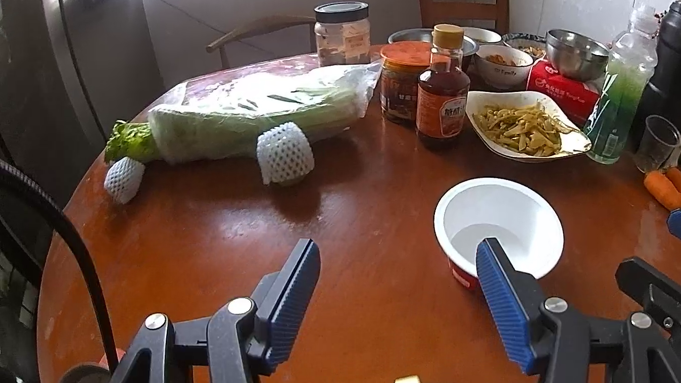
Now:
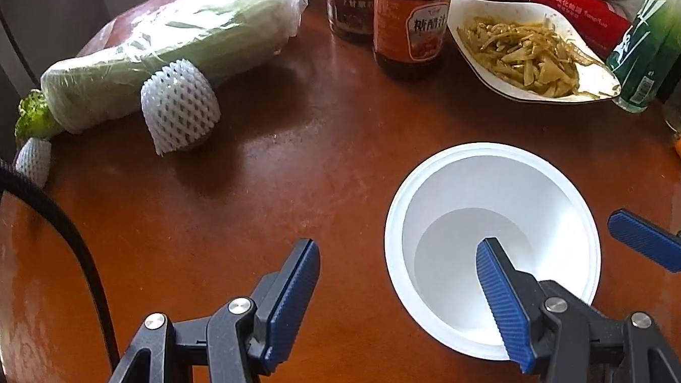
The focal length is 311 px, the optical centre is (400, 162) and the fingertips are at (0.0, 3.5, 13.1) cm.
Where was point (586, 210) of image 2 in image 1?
[558, 222]
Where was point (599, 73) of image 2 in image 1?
[576, 137]
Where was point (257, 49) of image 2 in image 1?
[338, 124]
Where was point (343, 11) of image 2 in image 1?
[394, 102]
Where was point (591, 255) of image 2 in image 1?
[560, 249]
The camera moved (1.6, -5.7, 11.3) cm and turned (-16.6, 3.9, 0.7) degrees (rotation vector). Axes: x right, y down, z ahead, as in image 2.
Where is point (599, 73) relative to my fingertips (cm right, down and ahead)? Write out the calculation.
Match in image 1: (576, 137)
Lens distortion: too large to triangulate
Depth ≈ 25.5 cm
Right of the camera ≈ 19.9 cm
Down from the camera ≈ -8.9 cm
Offset = (right, down, depth) - fingertips = (19.9, -8.9, 25.5) - (0.0, 3.5, 13.1) = (19.9, -12.4, 12.4) cm
If I closed now, would that point be between the fingertips? no
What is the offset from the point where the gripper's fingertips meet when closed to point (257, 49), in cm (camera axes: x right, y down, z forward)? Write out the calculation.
Match in image 1: (338, 124)
Lens distortion: too large to triangulate
Depth ≈ 22.0 cm
Right of the camera ≈ -11.6 cm
Down from the camera ≈ -9.1 cm
Offset = (right, down, depth) - fingertips = (-11.6, -9.1, 22.0) - (0.0, 3.5, 13.1) = (-11.6, -12.6, 8.9) cm
If I closed now, would that point be between the fingertips? no
